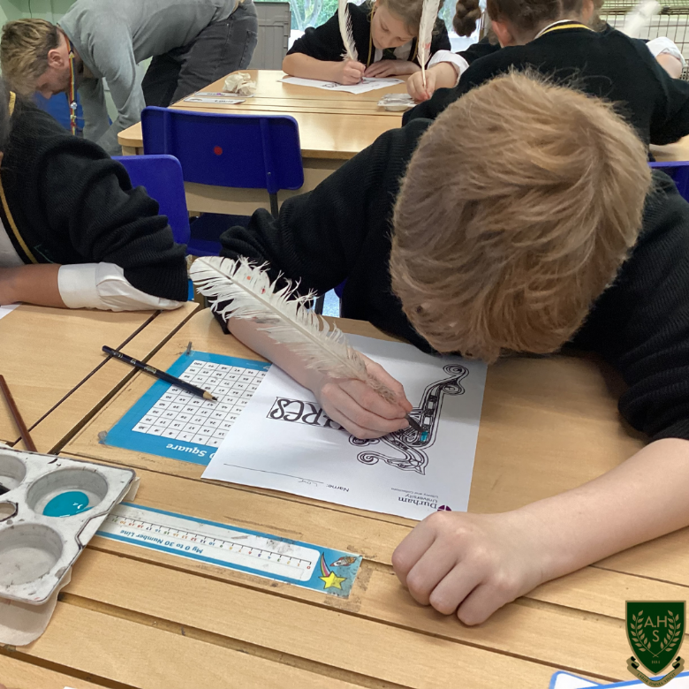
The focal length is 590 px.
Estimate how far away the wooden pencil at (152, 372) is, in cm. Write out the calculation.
Opposite edges: (102, 349), (216, 400)
True size across the view: about 19.3 cm
Size in pixels = sqrt((216 - 102)^2 + (400 - 349)^2) = 125 px
Depth = focal length * true size / size in pixels = 590 * 19.3 / 125 = 91.1 cm
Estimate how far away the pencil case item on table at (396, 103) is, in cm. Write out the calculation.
Opposite edges: (377, 103), (415, 103)
True size across the view: about 15.8 cm
Size in pixels = 415 - 377 = 38 px
Depth = focal length * true size / size in pixels = 590 * 15.8 / 38 = 245.3 cm
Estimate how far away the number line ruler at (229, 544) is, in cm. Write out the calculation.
Opposite edges: (109, 516), (355, 577)
True size across the view: about 27.3 cm
Size in pixels = sqrt((355 - 109)^2 + (577 - 516)^2) = 253 px
Depth = focal length * true size / size in pixels = 590 * 27.3 / 253 = 63.7 cm
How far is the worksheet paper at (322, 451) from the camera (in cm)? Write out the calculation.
Opposite edges: (211, 457), (467, 507)
True size across the view: about 34.5 cm
Size in pixels = sqrt((467 - 211)^2 + (507 - 457)^2) = 261 px
Depth = focal length * true size / size in pixels = 590 * 34.5 / 261 = 78.0 cm
